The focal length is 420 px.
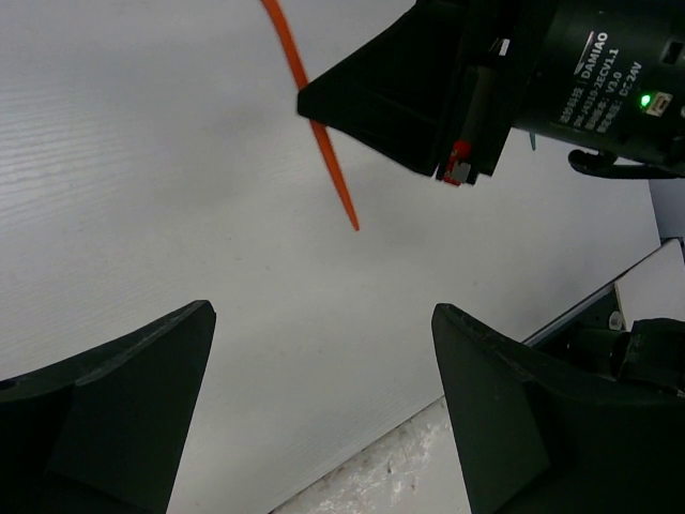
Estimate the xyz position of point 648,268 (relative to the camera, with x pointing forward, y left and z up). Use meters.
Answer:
(0.602, -0.451, -0.007)

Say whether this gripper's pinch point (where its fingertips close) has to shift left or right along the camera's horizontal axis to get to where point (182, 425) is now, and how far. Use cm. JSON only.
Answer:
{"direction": "left", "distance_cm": 4.1}

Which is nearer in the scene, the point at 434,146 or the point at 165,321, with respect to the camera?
the point at 165,321

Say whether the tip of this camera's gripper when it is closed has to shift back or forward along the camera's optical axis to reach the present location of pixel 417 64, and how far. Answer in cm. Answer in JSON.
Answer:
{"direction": "forward", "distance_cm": 2.4}

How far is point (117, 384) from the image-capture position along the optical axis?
8.7cm

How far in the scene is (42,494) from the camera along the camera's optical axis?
0.069 metres

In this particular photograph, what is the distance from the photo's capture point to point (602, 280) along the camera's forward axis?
0.553 metres

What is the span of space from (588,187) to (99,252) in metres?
0.558

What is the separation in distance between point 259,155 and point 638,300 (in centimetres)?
56.9

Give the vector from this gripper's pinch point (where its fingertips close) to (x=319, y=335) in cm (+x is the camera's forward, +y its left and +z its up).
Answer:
(21.7, 1.1, -4.6)

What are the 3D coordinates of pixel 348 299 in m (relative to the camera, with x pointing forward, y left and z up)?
(0.379, -0.009, -0.032)

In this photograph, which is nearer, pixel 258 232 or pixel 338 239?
pixel 258 232

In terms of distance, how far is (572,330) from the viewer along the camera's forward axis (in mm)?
513

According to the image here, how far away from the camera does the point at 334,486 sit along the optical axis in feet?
1.226

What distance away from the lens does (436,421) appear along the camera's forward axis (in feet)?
1.398

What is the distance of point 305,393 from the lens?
1.184 feet

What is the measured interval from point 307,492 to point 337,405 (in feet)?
0.255

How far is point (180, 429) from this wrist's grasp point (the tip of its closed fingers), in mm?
59

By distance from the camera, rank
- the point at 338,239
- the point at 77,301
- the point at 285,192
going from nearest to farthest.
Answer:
the point at 77,301 < the point at 285,192 < the point at 338,239

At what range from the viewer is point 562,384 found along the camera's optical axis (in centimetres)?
7.5

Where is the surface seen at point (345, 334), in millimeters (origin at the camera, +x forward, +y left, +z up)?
(378, -6, -64)

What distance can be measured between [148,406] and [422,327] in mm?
342

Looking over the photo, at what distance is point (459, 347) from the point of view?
0.119 meters

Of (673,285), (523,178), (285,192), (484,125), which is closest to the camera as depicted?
(484,125)

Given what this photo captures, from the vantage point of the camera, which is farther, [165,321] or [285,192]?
[285,192]

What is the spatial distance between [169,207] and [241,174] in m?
0.061

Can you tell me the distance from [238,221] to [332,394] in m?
0.173
